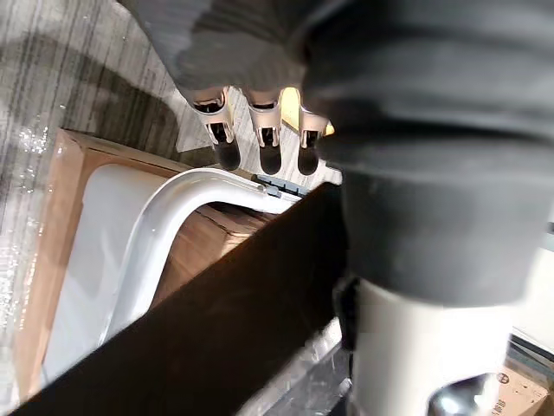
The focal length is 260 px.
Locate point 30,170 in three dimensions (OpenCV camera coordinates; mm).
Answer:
(-462, -79, 467)

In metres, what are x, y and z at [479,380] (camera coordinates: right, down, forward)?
(0.046, 0.040, 0.063)

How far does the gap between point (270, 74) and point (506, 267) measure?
78 mm

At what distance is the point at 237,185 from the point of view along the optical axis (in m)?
0.244

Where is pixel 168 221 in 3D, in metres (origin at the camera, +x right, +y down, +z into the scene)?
(-0.092, 0.006, 0.203)

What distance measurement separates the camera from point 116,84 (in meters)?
0.516

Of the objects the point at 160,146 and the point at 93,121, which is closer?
the point at 93,121

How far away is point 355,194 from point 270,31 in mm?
43

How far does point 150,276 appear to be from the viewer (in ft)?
0.688

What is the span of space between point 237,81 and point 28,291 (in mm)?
682

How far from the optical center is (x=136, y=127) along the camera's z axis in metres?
0.569

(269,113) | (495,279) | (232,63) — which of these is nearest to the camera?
(495,279)

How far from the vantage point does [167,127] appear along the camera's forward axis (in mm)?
618

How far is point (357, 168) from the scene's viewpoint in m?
0.058

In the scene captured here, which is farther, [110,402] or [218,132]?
[218,132]

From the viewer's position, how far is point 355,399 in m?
0.078

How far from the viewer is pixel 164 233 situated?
0.671 ft

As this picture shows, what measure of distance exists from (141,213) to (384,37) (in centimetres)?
20.2

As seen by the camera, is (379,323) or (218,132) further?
(218,132)

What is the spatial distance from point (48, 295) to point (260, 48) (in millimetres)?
574

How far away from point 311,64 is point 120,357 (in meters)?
0.101

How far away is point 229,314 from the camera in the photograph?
0.279 ft

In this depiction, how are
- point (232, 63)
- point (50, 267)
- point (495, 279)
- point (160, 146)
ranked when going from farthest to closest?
point (160, 146)
point (50, 267)
point (232, 63)
point (495, 279)
